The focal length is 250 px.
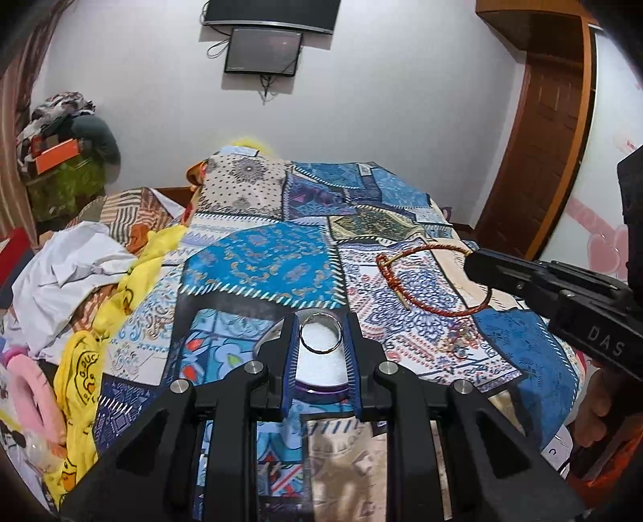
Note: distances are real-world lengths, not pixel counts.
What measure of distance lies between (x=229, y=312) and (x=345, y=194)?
60.7 cm

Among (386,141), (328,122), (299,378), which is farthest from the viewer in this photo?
(386,141)

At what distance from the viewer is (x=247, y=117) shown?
1.232 meters

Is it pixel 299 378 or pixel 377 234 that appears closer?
pixel 299 378

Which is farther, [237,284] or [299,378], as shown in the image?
[237,284]

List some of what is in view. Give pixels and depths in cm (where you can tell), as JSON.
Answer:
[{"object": "patchwork bedspread", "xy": [281, 265], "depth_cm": 36.0}, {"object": "wooden door", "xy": [539, 133]}, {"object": "open white-lined jewelry box", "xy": [322, 370], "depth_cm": 21.4}, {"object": "thin silver ring bangle", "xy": [320, 338]}]

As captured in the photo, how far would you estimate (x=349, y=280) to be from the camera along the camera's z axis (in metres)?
0.361

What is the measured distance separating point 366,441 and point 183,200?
3.196 feet

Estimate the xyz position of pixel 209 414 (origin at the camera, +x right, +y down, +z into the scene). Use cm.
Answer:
(-3.7, 5.0, 6.2)

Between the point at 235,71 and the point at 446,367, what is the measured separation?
1.489 metres

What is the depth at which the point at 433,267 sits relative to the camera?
362mm

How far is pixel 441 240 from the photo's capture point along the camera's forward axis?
20.58 inches

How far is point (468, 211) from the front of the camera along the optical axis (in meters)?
2.084

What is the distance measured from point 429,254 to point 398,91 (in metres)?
1.455

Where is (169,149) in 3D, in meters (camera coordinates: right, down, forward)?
(-0.941, -0.670, 1.199)

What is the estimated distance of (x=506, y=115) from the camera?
4.874ft

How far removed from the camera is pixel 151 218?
762 millimetres

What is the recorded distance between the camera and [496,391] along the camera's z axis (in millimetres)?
167
